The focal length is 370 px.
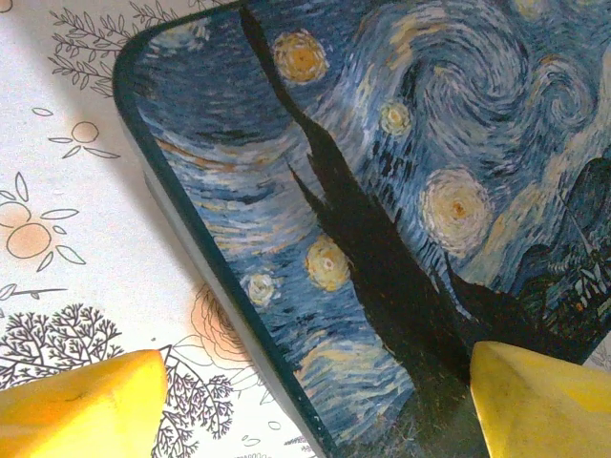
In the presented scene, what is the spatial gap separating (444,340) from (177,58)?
89 mm

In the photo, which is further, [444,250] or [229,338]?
[229,338]

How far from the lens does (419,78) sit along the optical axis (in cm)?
9.7

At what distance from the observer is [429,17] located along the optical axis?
0.099m

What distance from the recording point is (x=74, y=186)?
0.131 metres

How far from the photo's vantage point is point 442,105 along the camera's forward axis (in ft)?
0.325

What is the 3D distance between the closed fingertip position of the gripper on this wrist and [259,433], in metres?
0.072

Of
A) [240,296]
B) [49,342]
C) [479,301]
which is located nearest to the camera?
[240,296]

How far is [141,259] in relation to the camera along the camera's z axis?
0.448ft

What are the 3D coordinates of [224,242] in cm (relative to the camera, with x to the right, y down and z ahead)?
(-1.7, 0.3, 7.6)

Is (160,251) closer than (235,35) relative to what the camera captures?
No

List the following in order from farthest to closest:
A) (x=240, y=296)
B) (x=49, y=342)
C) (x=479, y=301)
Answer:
(x=49, y=342) → (x=479, y=301) → (x=240, y=296)

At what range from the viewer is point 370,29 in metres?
0.092

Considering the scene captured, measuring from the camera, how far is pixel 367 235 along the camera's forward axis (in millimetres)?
89

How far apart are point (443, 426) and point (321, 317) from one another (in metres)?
0.044

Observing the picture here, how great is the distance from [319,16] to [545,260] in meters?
0.092

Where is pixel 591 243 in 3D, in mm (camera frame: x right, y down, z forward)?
(88, 4, 114)

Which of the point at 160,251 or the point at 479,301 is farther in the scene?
the point at 160,251

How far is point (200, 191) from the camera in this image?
0.246 ft

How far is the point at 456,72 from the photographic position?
0.101 metres

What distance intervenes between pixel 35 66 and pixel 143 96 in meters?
0.094

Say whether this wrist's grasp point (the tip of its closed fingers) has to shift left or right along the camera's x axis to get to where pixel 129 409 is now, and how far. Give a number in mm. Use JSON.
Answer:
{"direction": "left", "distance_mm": 40}

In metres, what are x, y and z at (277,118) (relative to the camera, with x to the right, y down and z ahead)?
(-0.007, -0.024, 0.082)

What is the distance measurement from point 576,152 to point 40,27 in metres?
0.188

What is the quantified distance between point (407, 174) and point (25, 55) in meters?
0.138

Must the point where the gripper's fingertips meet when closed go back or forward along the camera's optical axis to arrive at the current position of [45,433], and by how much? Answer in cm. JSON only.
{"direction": "back", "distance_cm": 3.6}

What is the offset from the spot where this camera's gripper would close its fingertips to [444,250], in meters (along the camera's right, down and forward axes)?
(0.033, -0.029, 0.003)
